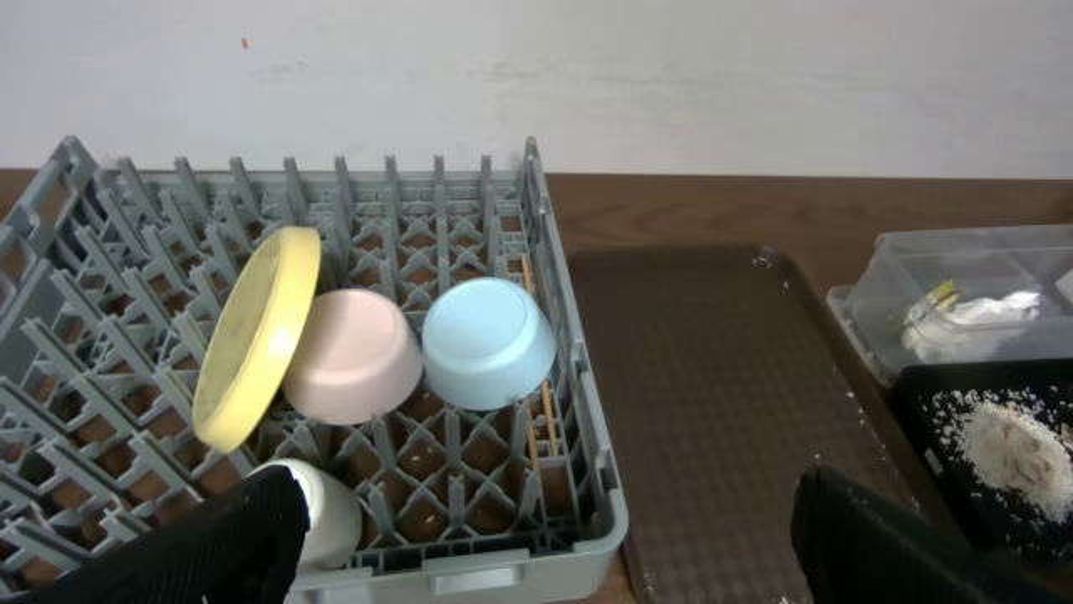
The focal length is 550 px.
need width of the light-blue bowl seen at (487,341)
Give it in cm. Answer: around 10.9 cm
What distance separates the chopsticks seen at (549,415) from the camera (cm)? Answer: around 48.8 cm
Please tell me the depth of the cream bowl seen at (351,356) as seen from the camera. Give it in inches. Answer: around 16.7 in
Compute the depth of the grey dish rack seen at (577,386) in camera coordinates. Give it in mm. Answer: around 446 mm
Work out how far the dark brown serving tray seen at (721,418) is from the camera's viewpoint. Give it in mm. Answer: around 529 mm
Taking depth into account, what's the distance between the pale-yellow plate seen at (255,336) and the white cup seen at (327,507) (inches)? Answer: around 4.8 in
